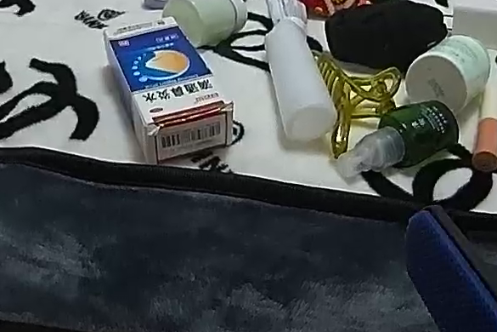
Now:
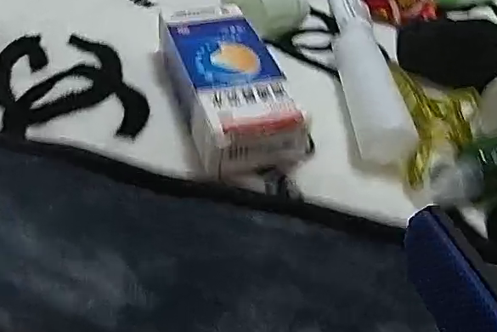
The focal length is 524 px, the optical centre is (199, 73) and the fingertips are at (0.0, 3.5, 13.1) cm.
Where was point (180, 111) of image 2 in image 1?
[125, 114]
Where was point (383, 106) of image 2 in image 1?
[301, 89]
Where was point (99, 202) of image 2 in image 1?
[57, 195]
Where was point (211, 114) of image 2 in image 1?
[144, 110]
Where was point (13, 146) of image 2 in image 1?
out of view
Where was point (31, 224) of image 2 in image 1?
[1, 219]
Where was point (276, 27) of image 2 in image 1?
[215, 34]
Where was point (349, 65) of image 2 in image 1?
[277, 58]
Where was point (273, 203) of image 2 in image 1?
[207, 182]
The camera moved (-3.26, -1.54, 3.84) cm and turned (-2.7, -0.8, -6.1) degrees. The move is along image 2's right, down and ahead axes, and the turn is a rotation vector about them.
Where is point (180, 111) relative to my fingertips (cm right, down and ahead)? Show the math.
Same point in image 1: (125, 114)
Lens distortion: small
Without the rotation = (125, 114) rotated by (2.7, 0.8, 6.1) degrees = (130, 82)
Disparity in x = 130 - 180 = -50 px
Pixels from centre = 130 - 199 = -69 px
Depth = (focal length * move right - pixels from centre * move ahead) / disparity = (524 * (-3.26) - (-69) * 3.84) / (-50) = (-1708.24 - (-264.96)) / (-50) = -1443.28 / (-50) = 28.9 cm
Right of the camera = (x - centre x) * depth / focal length = (180 - 199) * 28.9 / 524 = -1.0 cm
Down from the camera = (y - centre y) * depth / focal length = (111 - 73) * 28.9 / 524 = 2.1 cm
Offset = (right, down, depth) - fingertips = (-1.0, 2.1, 28.9) - (0.0, 3.5, 13.1) = (-1.0, -1.4, 15.8) cm
Would the fingertips close on that exact spot? no
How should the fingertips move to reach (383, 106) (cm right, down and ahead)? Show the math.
Same point in image 1: (301, 89)
Lens distortion: too large to triangulate
Estimated depth ~ 27.0 cm
Right of the camera ~ 9.9 cm
Down from the camera ~ 1.8 cm
Offset = (right, down, depth) - fingertips = (9.9, 1.8, 27.0) - (0.0, 3.5, 13.1) = (9.9, -1.7, 13.9) cm
Would the fingertips close on that exact spot? no
